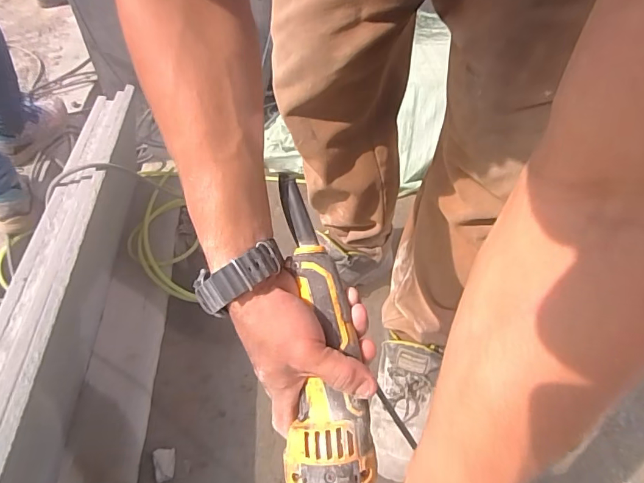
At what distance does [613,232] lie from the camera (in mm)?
177

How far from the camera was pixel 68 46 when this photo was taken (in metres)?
1.664

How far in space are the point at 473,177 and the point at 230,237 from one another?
27.8 cm

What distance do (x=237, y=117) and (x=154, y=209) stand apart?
737mm

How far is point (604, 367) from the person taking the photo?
0.186 metres

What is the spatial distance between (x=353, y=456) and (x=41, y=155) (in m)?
1.258

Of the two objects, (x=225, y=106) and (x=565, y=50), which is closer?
(x=225, y=106)

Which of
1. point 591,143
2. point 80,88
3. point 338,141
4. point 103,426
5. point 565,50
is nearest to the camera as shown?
point 591,143

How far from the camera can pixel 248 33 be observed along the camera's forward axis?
30.9 centimetres

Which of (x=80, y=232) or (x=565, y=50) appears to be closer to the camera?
(x=565, y=50)

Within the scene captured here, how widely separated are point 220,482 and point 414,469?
1.572 feet

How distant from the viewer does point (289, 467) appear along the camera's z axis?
0.312 metres

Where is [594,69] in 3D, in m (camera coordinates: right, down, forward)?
(0.096, -0.061, 0.162)

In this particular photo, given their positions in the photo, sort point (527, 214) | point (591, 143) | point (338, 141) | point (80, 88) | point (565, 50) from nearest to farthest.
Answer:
point (591, 143), point (527, 214), point (565, 50), point (338, 141), point (80, 88)

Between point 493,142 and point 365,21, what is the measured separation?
19.8cm

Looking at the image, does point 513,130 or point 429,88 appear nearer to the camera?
point 513,130

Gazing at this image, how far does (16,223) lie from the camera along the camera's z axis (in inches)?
39.84

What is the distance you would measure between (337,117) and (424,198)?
157 millimetres

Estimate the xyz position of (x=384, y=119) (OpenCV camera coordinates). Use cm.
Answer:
(8.7, -17.4, 63.3)

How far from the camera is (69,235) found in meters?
0.606

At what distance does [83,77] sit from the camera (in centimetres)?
150.4

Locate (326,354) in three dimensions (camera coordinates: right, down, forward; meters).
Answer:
(0.002, 0.078, 0.301)

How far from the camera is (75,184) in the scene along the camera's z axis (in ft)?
2.266
